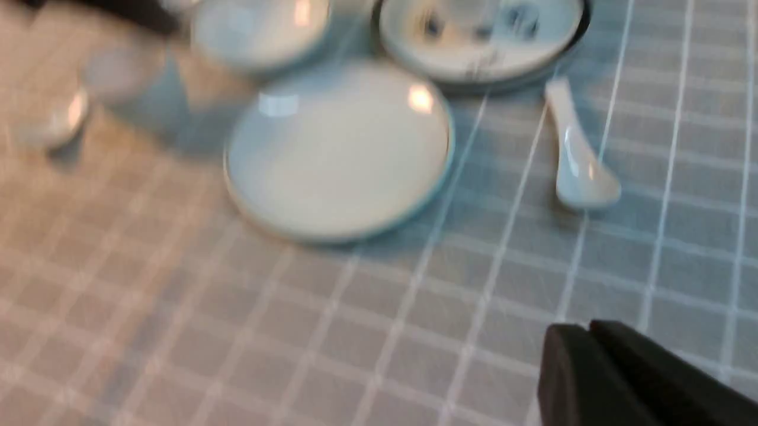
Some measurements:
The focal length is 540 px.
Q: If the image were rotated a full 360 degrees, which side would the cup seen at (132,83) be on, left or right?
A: Left.
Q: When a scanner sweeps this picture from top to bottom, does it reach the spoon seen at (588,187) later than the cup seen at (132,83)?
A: Yes.
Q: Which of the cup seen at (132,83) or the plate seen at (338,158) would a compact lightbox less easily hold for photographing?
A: The plate.
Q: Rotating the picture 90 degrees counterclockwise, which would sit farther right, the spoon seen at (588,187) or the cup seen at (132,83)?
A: The spoon.
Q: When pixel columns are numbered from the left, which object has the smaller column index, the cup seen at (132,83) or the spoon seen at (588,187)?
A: The cup.
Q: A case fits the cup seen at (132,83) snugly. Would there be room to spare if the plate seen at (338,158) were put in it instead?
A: No.
